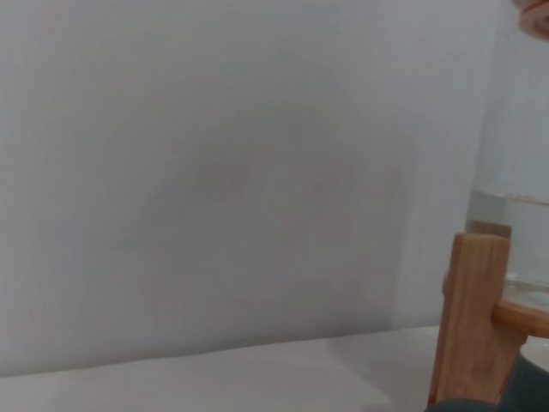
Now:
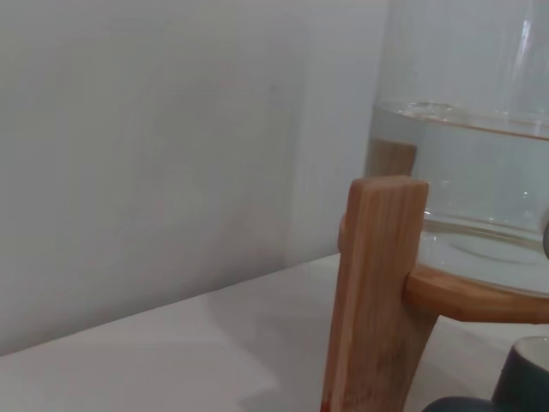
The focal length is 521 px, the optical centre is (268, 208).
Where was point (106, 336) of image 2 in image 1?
[256, 354]
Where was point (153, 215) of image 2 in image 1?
[294, 268]
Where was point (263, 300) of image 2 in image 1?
[374, 349]
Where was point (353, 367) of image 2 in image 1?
[454, 368]
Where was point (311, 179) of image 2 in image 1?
[416, 257]
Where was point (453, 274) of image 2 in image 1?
[529, 306]
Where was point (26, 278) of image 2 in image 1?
[207, 302]
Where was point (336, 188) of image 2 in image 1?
[437, 267]
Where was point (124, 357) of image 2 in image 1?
[272, 369]
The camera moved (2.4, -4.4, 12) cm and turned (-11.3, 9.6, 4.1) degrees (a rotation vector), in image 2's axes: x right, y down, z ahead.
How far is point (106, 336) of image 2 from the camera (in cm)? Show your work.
In image 1: (256, 354)
Lens distortion: small
Without the rotation = (256, 354) rotated by (11.3, -9.6, -4.1) degrees = (176, 253)
Parallax in y = 253 - 336 = -83 px
Pixels from centre = 253 - 208 = 45 px
Depth = (focal length * move down - pixels from centre * move ahead) / parallax = (521 * (-4.4) - 45 * 12) / (-83) = (-2292.4 - 540) / (-83) = -2832.4 / (-83) = 34.1 cm
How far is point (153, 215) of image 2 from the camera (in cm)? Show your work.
In image 1: (294, 268)
Lens distortion: small
Without the rotation = (294, 268) rotated by (11.3, -9.6, -4.1) degrees = (207, 166)
Parallax in x = 207 - 153 = 54 px
Pixels from centre = 207 - 268 = -61 px
Depth = (focal length * move right - pixels from centre * move ahead) / parallax = (521 * 2.4 - (-61) * 12) / 54 = (1250.4 - (-732)) / 54 = 1982.4 / 54 = 36.7 cm
